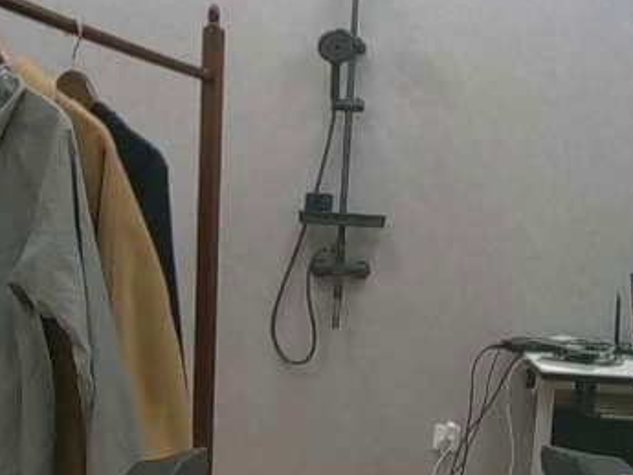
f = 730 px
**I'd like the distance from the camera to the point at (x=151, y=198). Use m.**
1.1 m

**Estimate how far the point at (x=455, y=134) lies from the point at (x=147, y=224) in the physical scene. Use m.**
1.5 m

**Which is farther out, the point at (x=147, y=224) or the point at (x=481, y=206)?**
The point at (x=481, y=206)

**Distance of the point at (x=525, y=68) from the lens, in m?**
2.4 m

